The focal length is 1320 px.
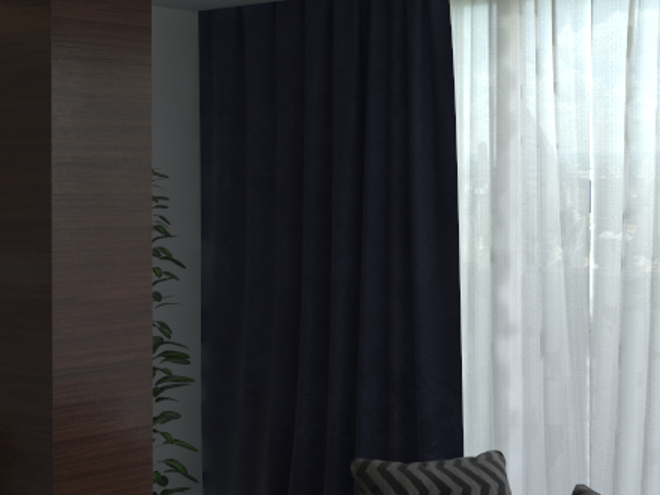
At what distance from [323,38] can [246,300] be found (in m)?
1.32

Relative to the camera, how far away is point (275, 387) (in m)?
6.28

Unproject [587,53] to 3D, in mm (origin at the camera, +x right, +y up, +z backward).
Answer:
(1016, 767, -5174)

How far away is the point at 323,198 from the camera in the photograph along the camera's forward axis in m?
6.09

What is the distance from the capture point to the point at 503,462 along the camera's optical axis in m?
4.77

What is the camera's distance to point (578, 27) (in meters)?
5.18

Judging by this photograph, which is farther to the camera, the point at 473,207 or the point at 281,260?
the point at 281,260

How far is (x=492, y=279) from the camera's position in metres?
5.47

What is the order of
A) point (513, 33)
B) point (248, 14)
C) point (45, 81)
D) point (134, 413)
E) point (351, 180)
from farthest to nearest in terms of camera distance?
point (248, 14) → point (351, 180) → point (513, 33) → point (134, 413) → point (45, 81)

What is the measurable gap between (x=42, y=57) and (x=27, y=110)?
21 cm

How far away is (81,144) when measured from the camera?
189 inches

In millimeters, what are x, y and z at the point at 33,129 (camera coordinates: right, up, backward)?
(-1061, 424, -4783)

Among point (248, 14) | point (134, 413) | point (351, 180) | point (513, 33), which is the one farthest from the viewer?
point (248, 14)

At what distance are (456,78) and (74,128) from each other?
168cm

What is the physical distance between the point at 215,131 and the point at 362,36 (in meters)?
1.00

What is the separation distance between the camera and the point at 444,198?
560 centimetres

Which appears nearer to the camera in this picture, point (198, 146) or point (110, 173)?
point (110, 173)

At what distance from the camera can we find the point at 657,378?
16.5 ft

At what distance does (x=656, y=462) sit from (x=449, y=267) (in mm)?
1180

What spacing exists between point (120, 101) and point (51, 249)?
621 millimetres

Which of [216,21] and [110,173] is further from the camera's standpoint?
[216,21]

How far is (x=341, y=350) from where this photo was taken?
19.6 feet

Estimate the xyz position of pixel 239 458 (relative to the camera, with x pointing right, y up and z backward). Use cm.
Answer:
(-44, -102, -649)
